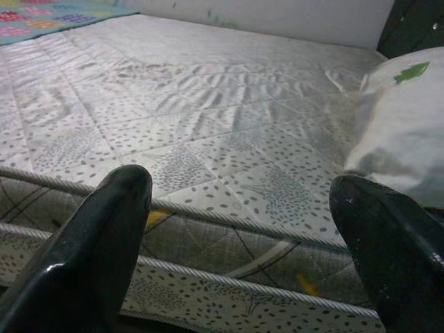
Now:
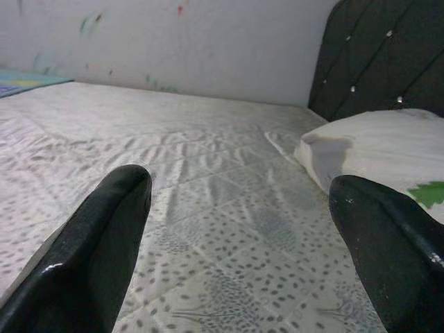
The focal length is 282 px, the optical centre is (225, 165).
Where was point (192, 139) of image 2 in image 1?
[253, 70]
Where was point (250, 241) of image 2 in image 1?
[305, 151]
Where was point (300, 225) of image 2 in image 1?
[351, 147]
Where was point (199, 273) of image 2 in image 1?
[261, 166]
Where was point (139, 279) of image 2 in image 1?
[214, 163]
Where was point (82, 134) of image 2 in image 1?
[155, 60]
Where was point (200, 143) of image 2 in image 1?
[261, 74]
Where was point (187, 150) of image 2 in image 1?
[249, 79]
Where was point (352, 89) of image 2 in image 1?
[434, 27]
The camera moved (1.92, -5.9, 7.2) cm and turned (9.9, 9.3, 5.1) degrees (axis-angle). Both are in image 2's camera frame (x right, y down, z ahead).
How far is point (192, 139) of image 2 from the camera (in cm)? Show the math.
Match in image 1: (253, 70)
Lens distortion: small
With the camera's turn undone = (253, 70) rotated by (-9.9, -9.3, -5.1) degrees = (201, 122)
Parallax in y = 122 - 139 = -17 px
Pixels from centre = 122 - 165 = -43 px
Depth = (focal length · move down - pixels from centre · move ahead) / parallax = (282 · (-5.9) - (-43) · 7.2) / (-17) = (-1663.8 - (-309.6)) / (-17) = -1354.2 / (-17) = 79.7 cm
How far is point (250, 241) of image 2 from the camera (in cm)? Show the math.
Match in image 1: (305, 151)
Lens distortion: small
With the camera's turn undone = (305, 151) rotated by (-9.9, -9.3, -5.1) degrees = (258, 195)
Parallax in y = 195 - 241 = -46 px
Pixels from centre = 195 - 165 = 30 px
Depth = (focal length · move down - pixels from centre · move ahead) / parallax = (282 · (-5.9) - 30 · 7.2) / (-46) = (-1663.8 - 216) / (-46) = -1879.8 / (-46) = 40.9 cm
